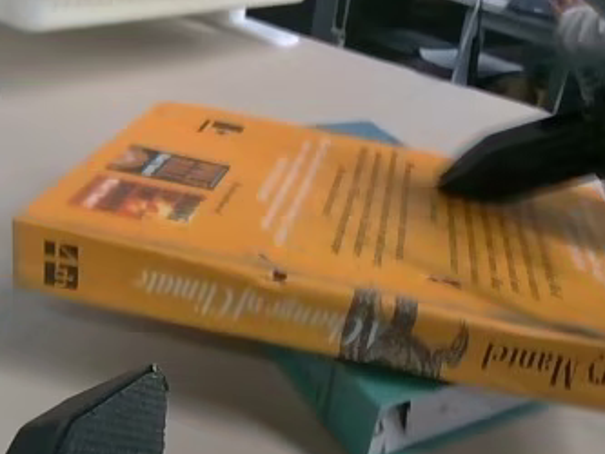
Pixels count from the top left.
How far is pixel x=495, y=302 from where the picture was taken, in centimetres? The depth of pixel x=495, y=302 is 25.8 centimetres.
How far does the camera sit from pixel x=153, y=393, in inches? The depth of pixel x=153, y=393 is 4.1 inches.
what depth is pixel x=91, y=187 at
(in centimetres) Pixel x=91, y=187 appears at a camera distance of 28.6 centimetres.
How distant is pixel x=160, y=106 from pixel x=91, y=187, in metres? A straight line from pixel x=91, y=187 to pixel x=160, y=106 would be 0.109 metres long.
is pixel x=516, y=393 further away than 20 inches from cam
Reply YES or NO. NO.
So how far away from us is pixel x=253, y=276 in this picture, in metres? Pixel x=253, y=276 is at a depth of 0.250 metres.
